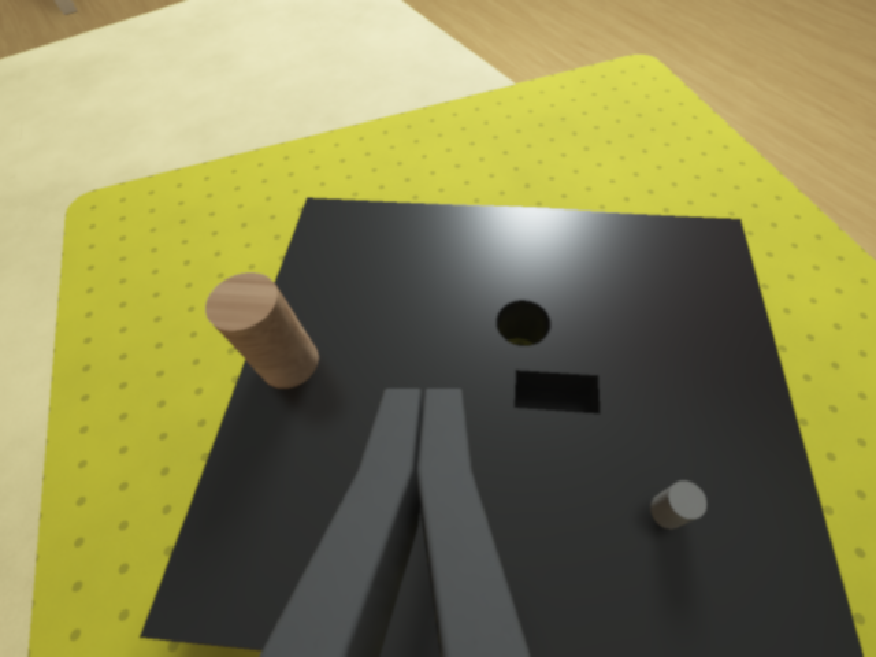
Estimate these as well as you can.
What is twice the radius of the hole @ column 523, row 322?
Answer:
2.2 cm
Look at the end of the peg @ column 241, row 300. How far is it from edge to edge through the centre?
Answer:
2.2 cm
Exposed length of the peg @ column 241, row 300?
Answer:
4.2 cm
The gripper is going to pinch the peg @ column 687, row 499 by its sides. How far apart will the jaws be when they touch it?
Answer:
1.1 cm
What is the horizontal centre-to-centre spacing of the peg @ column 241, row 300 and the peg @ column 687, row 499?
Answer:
14.5 cm
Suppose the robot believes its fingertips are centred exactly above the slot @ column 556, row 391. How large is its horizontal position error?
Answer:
5.1 cm
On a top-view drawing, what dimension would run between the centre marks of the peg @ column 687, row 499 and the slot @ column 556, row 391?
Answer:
5.3 cm
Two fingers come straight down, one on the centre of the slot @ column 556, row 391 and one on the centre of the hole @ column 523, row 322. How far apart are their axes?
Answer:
3.2 cm
